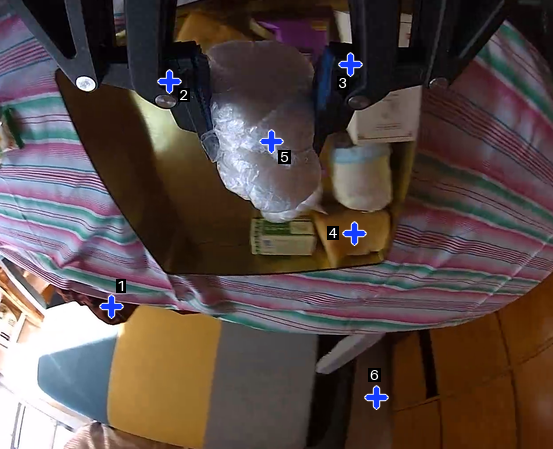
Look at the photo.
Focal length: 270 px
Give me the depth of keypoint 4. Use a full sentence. The camera is separated from keypoint 4 by 27.3 centimetres.
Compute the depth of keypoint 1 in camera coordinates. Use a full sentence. Keypoint 1 has a depth from the camera of 62.0 centimetres.
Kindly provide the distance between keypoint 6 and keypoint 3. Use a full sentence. The Euclidean distance from keypoint 6 to keypoint 3 measures 146.5 centimetres.
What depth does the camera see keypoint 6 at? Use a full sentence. From the lens, keypoint 6 is about 110.3 centimetres away.
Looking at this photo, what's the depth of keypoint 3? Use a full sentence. From the lens, keypoint 3 is about 6.5 centimetres away.
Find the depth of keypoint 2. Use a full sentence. Keypoint 2 appears at a camera distance of 6.9 centimetres.
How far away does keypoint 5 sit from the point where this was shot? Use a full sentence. Seen from the camera, keypoint 5 lies at a depth of 8.8 centimetres.
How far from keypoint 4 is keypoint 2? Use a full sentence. Keypoint 4 lies at a distance from keypoint 2 of about 23.9 centimetres.
